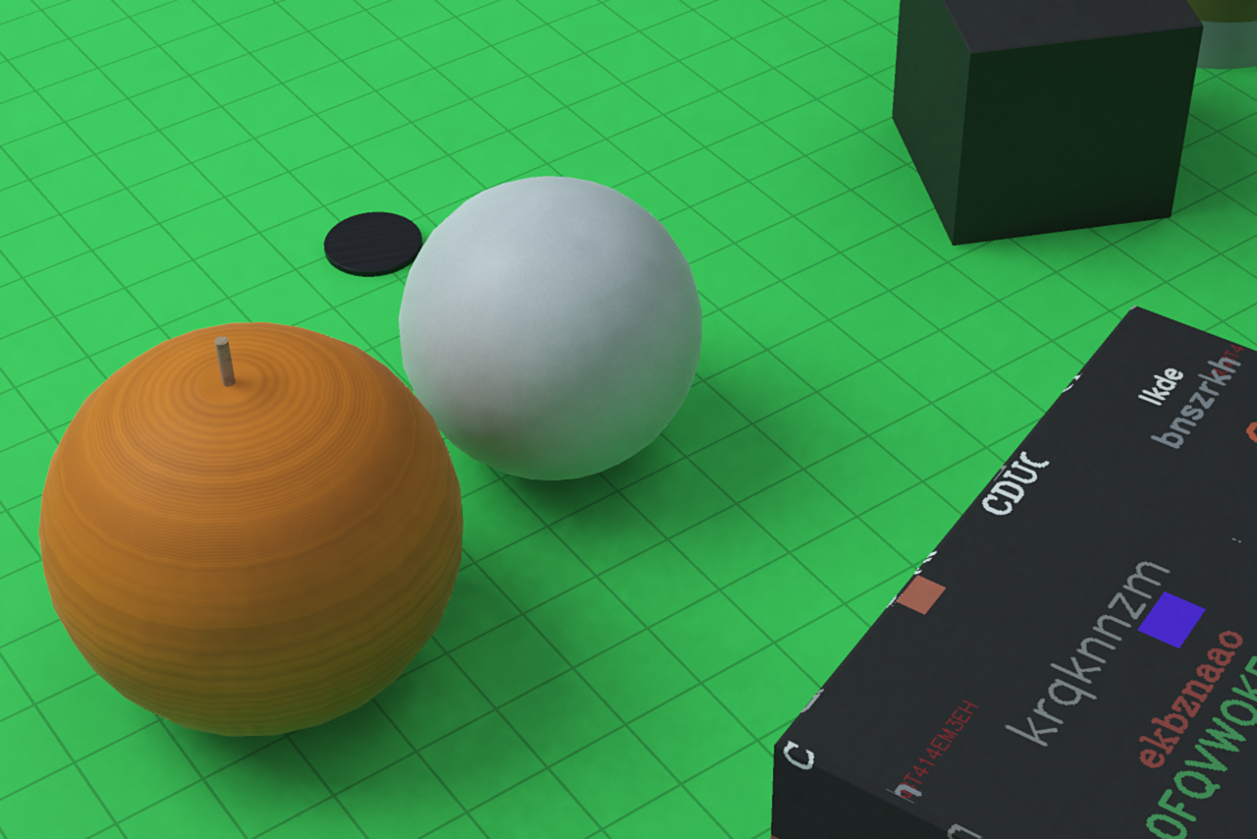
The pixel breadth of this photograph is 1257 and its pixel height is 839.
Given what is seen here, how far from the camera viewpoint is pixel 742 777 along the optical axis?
45.9 centimetres

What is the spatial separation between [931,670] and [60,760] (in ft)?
0.850

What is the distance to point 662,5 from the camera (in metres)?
0.672

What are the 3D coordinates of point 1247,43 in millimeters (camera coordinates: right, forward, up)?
(170, 637, 103)

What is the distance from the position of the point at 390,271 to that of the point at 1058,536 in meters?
0.331

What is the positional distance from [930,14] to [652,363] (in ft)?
0.469

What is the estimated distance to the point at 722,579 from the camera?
0.499 m

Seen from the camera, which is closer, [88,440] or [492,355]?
[88,440]

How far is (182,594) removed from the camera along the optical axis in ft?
1.379

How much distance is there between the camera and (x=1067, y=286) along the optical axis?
0.572 meters

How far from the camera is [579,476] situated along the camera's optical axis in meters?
0.509

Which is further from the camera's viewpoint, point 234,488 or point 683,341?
point 683,341

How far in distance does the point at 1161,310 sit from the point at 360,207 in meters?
0.204

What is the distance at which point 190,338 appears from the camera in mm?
451

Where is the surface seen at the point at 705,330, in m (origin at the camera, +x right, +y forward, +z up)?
(0.019, 0.562, 0.022)

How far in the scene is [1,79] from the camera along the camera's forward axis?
64.9cm

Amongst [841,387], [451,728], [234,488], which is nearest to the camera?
[234,488]
